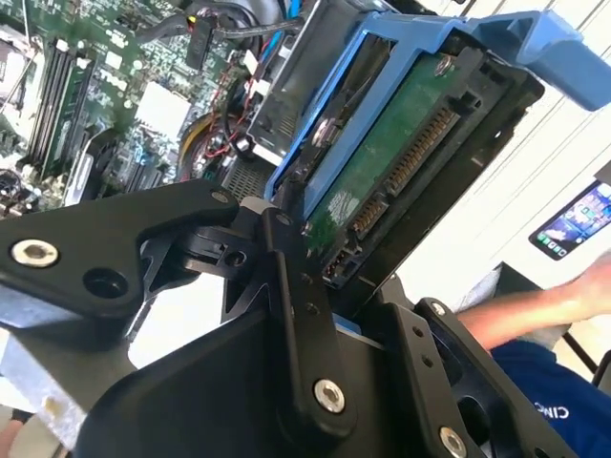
Along the viewing direction, how far away is the point at (537,346)?
[1] 204.8 centimetres
[2] 95.9 centimetres
[3] 44.9 centimetres
Answer:
2
Figure out whether the point at (456,139) or the point at (237,62) is nearer the camera.
[1] the point at (456,139)
[2] the point at (237,62)
Answer:
1
Find the real distance, not the image one, between the point at (298,380) and the disk near (396,157).
[1] 6.4 centimetres
[2] 3.0 centimetres
[3] 4.4 centimetres
Answer:
1
dist the point at (14,347) to the point at (537,346)?
[1] 37.9 centimetres
[2] 114.3 centimetres
[3] 65.8 centimetres
Answer:
2
Please tell me the depth of the disk near (396,157) as seen from the camera.
[1] 18.6 centimetres
[2] 10.3 centimetres
Answer:
2
